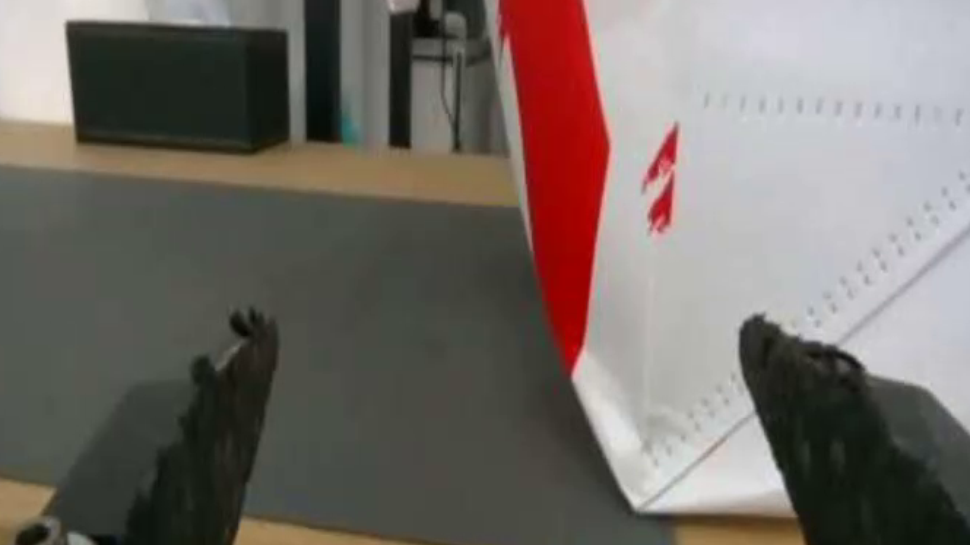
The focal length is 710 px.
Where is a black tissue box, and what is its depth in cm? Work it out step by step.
Position in the image: (154, 84)
Edge pixels: (71, 82), (287, 91)
Apparent span = sqrt((287 - 71)^2 + (91 - 82)^2) = 216 px
Real span: about 22.7 cm
Distance from the camera = focal length * real span / apparent span = 710 * 22.7 / 216 = 74.6 cm
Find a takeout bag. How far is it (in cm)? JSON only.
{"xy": [826, 76], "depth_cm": 19.6}
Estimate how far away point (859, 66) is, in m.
0.194
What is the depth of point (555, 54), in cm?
23.7
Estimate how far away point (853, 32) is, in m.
0.193
